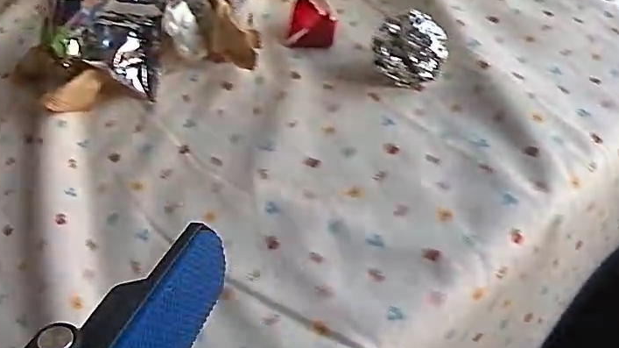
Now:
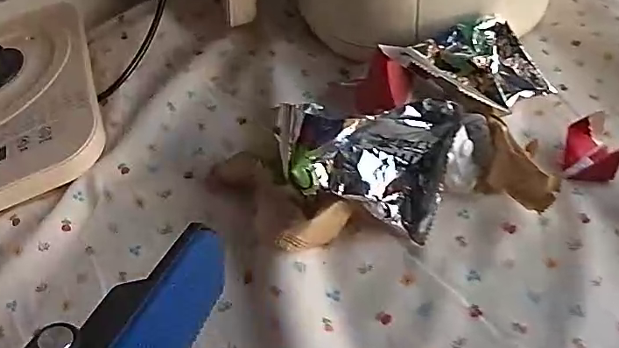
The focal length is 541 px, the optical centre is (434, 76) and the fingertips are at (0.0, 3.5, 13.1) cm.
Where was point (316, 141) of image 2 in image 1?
[67, 20]
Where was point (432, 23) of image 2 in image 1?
out of view
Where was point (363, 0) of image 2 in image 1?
out of view
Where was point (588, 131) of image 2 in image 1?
[312, 5]
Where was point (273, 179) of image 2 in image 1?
[52, 63]
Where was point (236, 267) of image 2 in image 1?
[22, 132]
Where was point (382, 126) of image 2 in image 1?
[114, 4]
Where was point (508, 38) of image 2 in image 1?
out of view
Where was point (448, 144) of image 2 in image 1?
[169, 15]
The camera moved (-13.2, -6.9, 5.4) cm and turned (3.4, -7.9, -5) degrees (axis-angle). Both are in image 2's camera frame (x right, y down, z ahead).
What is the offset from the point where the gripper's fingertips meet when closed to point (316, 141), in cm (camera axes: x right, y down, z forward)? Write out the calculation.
Match in image 1: (67, 20)
Lens distortion: too large to triangulate
Depth by eye: about 26.4 cm
Right of the camera = (x - centre x) * depth / focal length = (316 - 434) * 26.4 / 541 = -5.8 cm
Down from the camera = (y - centre y) * depth / focal length = (141 - 76) * 26.4 / 541 = 3.2 cm
From the fingertips = (right, down, depth) - fingertips = (-5.8, 3.2, 26.4) - (0.0, 3.5, 13.1) = (-5.8, -0.3, 13.3) cm
If I closed now, would that point be between the fingertips? no
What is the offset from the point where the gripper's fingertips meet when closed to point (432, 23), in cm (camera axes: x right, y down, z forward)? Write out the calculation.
Match in image 1: out of view, so can't triangulate
Depth by eye: about 37.8 cm
Right of the camera = (x - centre x) * depth / focal length = (432 - 434) * 37.8 / 541 = -0.1 cm
Down from the camera = (y - centre y) * depth / focal length = (23 - 76) * 37.8 / 541 = -3.7 cm
From the fingertips = (right, down, depth) - fingertips = (-0.1, -3.7, 37.8) - (0.0, 3.5, 13.1) = (-0.1, -7.2, 24.7) cm
If I closed now, would that point be between the fingertips? no
